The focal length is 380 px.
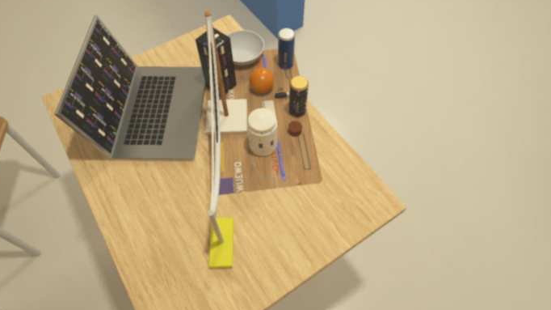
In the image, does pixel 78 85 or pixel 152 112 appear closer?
pixel 78 85

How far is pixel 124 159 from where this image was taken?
1.10m

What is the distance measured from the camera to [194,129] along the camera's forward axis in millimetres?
1137

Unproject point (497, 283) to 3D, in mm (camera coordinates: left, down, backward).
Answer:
(-915, 529, -1612)

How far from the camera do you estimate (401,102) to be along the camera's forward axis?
2.09m

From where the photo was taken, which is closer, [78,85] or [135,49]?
[78,85]

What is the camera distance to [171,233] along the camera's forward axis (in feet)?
3.25

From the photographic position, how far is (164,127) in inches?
44.91

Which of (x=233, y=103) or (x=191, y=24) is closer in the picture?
(x=233, y=103)

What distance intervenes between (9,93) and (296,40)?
1683 millimetres

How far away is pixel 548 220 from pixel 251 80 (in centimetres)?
151.6

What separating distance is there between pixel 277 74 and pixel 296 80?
0.667 ft

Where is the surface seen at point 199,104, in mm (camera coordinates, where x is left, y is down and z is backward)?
(236, -155, -1185)

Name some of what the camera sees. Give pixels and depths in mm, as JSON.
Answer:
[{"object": "cylinder", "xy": [295, 129], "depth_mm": 1121}, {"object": "box", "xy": [223, 56], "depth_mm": 1091}, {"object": "can", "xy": [286, 48], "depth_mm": 1189}, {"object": "laptop", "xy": [132, 102], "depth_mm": 1191}]

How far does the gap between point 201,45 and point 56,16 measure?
6.417ft

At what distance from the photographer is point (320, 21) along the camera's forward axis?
2429 mm

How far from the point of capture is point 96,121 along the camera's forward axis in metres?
1.04

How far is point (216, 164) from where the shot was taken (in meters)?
0.92
